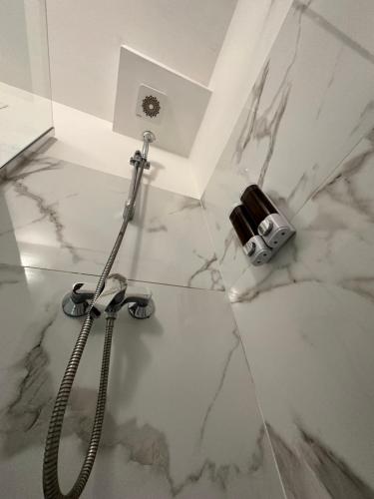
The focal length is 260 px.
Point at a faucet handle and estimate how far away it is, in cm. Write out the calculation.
Pixel: (111, 294)
Endpoints: (99, 314), (122, 275)
Size in the image = sqrt((122 - 99)^2 + (314 - 275)^2) = 45 px
Actual size ≈ 10.6 cm
Distance from the camera = focal length * actual size / size in the image = 260 * 10.6 / 45 = 61.2 cm
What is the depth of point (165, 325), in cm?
72.7
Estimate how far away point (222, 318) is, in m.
0.811
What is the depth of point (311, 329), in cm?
56.5
